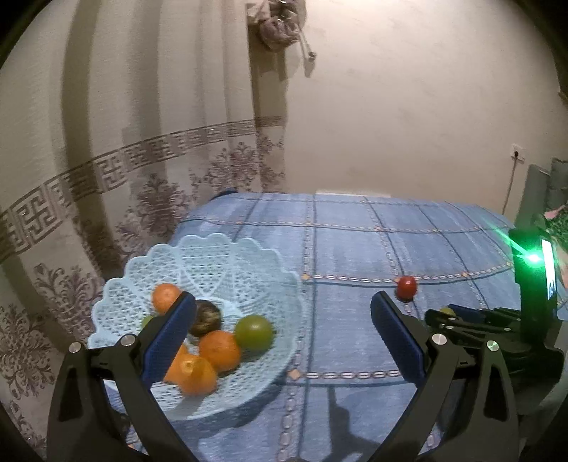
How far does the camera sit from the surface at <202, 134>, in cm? I'd say 49.6 cm.
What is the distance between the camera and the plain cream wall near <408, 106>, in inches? Somewhere near 31.8 in.
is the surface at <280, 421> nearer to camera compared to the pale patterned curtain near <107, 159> Yes
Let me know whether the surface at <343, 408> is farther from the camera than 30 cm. No
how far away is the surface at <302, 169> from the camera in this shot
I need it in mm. 1086 mm from the camera.
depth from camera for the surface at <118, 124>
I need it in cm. Somewhere near 20.0 cm.
